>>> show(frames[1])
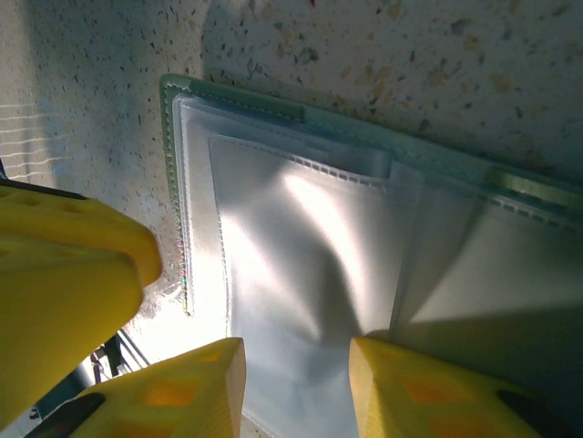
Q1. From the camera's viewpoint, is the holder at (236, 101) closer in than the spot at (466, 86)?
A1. No

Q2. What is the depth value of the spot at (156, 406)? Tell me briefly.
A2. Somewhere near 6.1 centimeters.

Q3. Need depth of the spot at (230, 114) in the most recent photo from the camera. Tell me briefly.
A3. That's 10.1 centimeters.

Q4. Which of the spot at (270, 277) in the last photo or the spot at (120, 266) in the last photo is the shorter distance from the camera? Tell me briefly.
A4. The spot at (120, 266) in the last photo is nearer.

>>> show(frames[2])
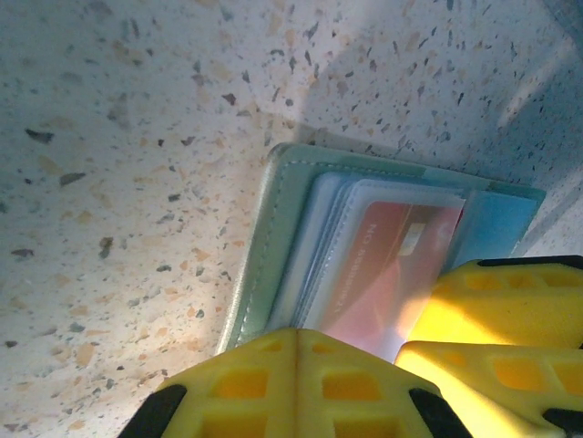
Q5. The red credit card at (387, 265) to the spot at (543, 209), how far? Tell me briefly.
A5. My estimate is 14.8 centimeters.

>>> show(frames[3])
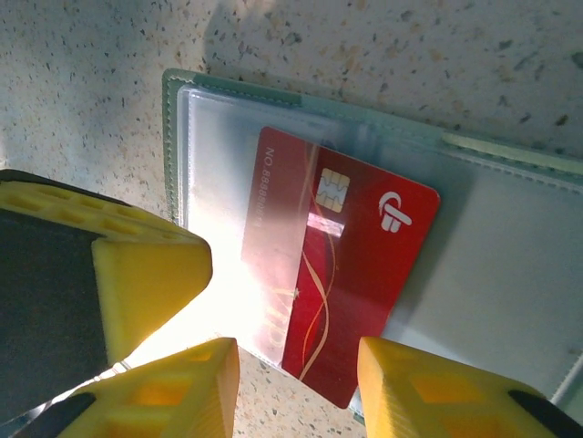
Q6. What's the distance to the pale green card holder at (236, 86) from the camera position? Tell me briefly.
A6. Its depth is about 12.0 centimeters.

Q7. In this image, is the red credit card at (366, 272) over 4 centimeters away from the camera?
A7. Yes

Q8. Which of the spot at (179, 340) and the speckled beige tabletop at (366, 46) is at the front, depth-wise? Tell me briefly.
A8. The speckled beige tabletop at (366, 46).

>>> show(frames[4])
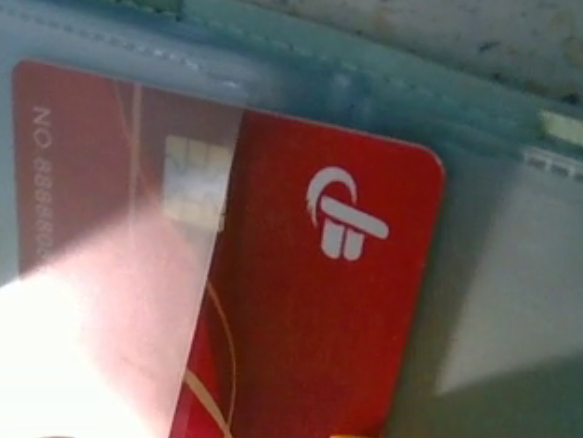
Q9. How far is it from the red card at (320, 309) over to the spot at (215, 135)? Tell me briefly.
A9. My estimate is 2.4 centimeters.

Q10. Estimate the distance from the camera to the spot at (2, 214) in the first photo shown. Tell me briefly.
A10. Around 9.6 centimeters.

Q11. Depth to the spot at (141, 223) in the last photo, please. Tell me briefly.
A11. It's 9.1 centimeters away.

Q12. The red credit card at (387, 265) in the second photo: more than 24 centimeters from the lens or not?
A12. No

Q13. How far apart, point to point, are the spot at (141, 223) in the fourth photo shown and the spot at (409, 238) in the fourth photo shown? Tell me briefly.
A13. Close to 3.3 centimeters.

